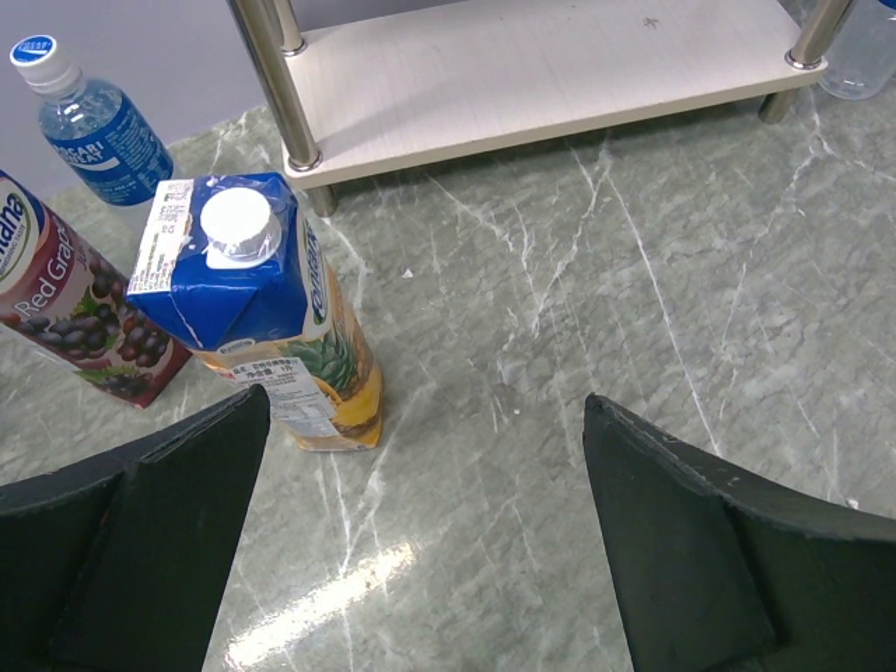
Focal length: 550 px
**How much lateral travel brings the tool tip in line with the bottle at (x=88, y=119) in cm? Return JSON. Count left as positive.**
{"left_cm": 24.0}

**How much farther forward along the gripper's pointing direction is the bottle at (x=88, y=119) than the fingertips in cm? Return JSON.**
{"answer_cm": 26.5}

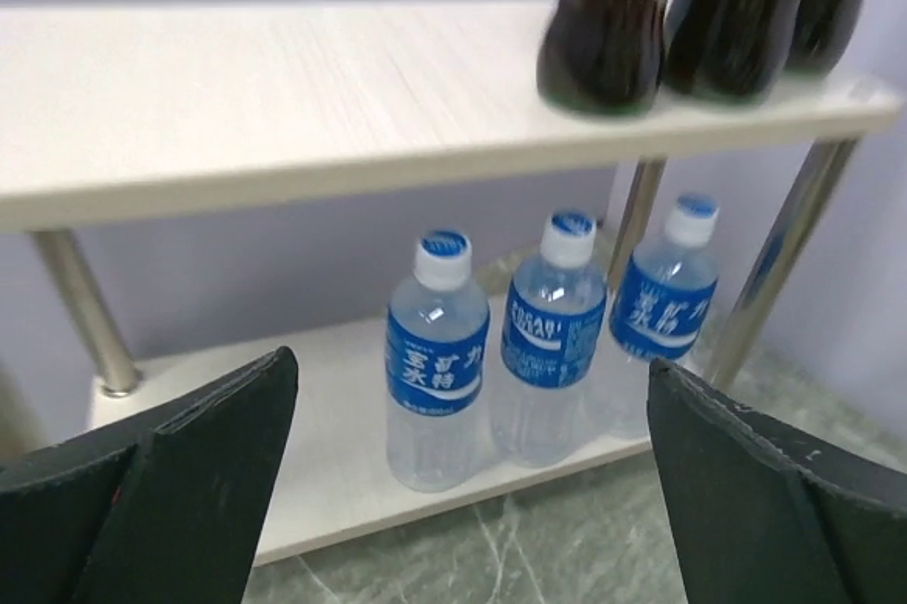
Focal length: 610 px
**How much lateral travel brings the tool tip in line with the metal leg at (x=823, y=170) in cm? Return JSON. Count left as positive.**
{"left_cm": -20.2}

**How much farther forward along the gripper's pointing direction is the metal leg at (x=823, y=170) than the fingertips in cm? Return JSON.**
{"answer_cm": 21.3}

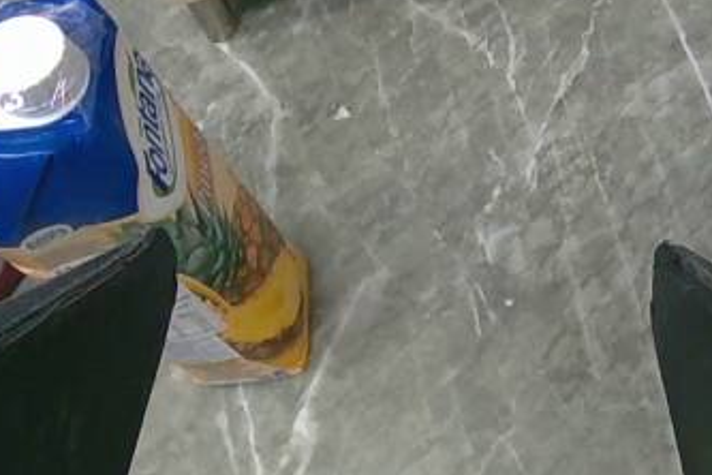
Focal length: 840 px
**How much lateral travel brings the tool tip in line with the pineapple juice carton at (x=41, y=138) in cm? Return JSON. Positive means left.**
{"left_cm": 11.6}

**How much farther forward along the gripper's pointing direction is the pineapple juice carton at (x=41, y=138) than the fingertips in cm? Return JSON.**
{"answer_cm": 8.1}

